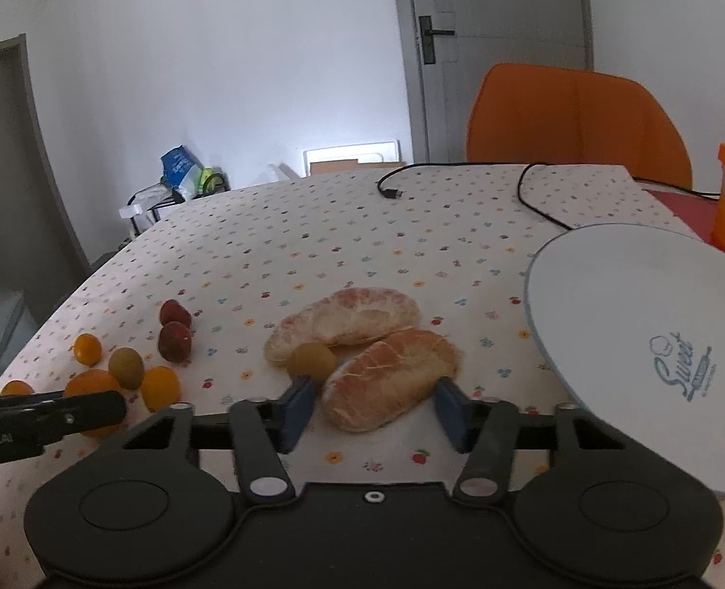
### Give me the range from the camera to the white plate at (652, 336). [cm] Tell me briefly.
From the lens, the white plate at (652, 336) is about 15.9 centimetres away.

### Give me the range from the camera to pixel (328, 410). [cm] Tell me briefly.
From the lens, pixel (328, 410) is about 15.4 centimetres away.

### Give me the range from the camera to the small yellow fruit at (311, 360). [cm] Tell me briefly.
From the lens, the small yellow fruit at (311, 360) is about 17.3 centimetres away.

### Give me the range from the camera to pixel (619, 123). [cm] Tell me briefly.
From the lens, pixel (619, 123) is about 50.4 centimetres away.

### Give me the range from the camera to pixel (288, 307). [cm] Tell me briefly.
From the lens, pixel (288, 307) is about 24.3 centimetres away.

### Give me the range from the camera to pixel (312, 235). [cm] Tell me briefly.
From the lens, pixel (312, 235) is about 33.0 centimetres away.

